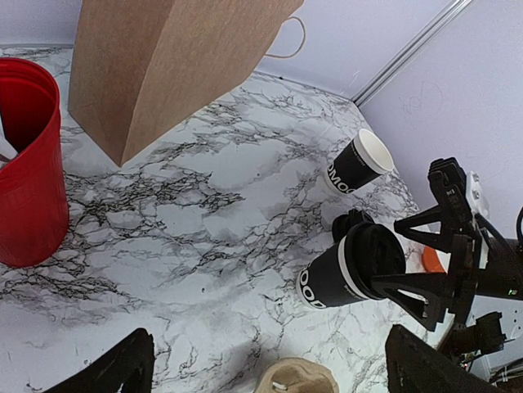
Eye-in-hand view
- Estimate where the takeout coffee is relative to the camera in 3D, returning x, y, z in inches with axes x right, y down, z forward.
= (3.1, 2.9, 10.5)
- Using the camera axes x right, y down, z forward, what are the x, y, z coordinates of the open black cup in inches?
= (6.1, -2.5, 17.3)
